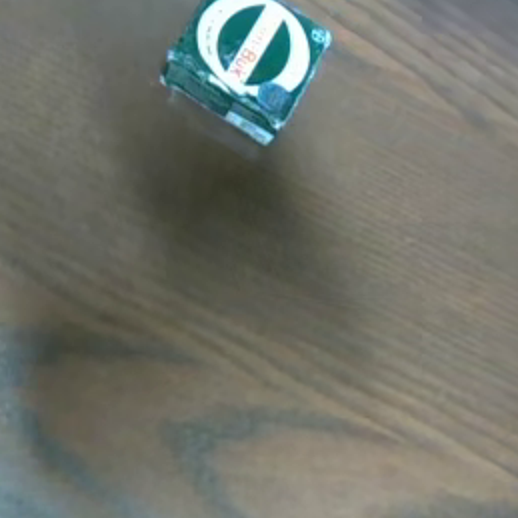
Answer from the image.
| camera range to the green packet (mm) | 301 |
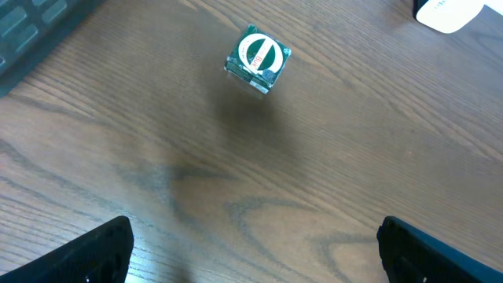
| camera range to the green packet (mm) | 300 |
